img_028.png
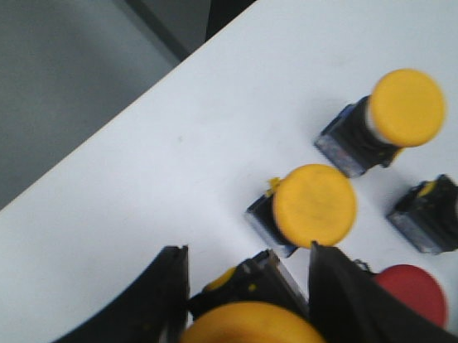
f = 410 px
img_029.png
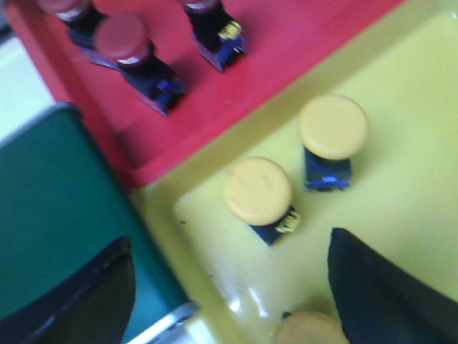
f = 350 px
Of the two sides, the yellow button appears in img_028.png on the right.
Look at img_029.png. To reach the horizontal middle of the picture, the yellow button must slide left.
